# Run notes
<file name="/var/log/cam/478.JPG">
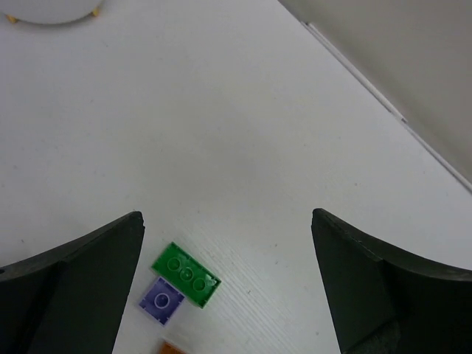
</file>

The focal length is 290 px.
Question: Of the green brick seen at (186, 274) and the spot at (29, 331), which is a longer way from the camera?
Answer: the green brick seen at (186, 274)

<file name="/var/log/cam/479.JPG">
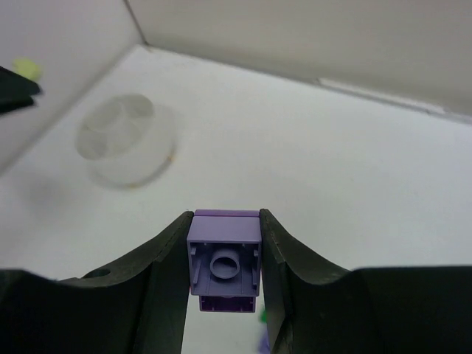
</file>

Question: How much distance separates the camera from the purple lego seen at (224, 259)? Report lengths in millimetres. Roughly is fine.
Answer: 134 millimeters

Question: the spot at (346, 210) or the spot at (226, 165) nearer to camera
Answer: the spot at (346, 210)

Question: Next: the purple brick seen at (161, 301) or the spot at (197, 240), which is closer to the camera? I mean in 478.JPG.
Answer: the purple brick seen at (161, 301)

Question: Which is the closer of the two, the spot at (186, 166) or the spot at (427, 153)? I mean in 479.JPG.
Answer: the spot at (427, 153)

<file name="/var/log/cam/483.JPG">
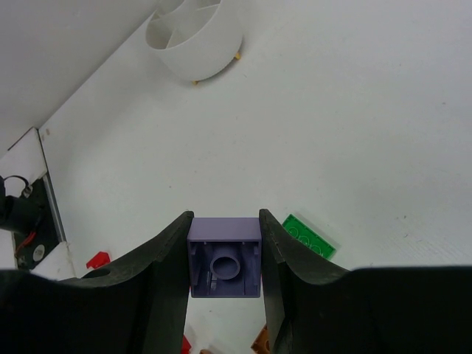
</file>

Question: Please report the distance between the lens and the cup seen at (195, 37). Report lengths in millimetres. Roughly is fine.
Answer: 422 millimeters

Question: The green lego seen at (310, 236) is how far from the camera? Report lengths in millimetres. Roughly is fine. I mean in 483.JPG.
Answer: 321 millimeters

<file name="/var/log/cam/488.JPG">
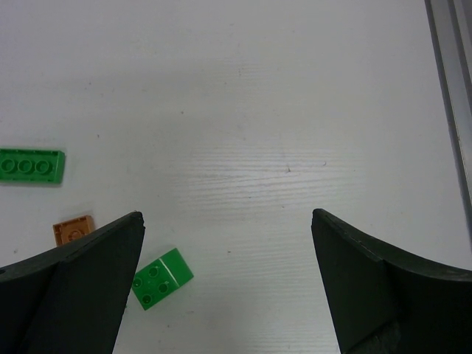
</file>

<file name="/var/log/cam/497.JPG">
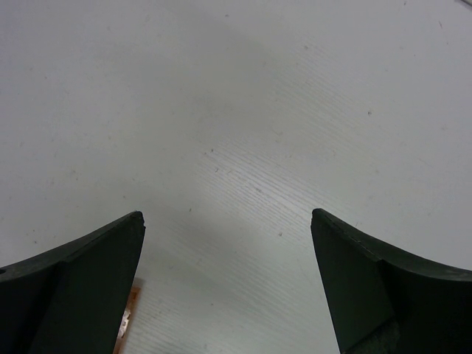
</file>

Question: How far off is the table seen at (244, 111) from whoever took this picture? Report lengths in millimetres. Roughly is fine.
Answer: 283 millimeters

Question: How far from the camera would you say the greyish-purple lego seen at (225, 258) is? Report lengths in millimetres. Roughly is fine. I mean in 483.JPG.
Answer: 129 millimeters

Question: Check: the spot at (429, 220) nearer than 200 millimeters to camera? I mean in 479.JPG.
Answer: no

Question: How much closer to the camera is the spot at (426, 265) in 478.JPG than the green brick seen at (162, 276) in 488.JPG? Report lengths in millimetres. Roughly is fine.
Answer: 171 millimeters

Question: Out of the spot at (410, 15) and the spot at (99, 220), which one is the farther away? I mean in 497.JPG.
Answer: the spot at (410, 15)

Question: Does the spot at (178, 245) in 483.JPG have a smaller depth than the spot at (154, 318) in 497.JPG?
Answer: yes

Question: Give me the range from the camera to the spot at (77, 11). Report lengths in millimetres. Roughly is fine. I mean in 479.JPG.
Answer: 654 millimeters

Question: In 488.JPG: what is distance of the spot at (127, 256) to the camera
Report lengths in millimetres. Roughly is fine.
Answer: 126 millimeters

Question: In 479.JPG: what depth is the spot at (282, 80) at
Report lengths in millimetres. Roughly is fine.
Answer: 581 millimeters

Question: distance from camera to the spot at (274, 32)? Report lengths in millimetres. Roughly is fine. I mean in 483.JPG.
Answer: 487 millimeters

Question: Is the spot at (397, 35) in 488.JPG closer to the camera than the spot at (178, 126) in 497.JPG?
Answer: no

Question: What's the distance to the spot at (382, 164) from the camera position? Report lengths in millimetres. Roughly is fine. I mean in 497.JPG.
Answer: 292 millimeters

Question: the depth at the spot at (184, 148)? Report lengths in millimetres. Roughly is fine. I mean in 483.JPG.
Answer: 474 millimeters

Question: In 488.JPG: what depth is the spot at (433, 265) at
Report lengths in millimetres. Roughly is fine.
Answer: 77 millimeters

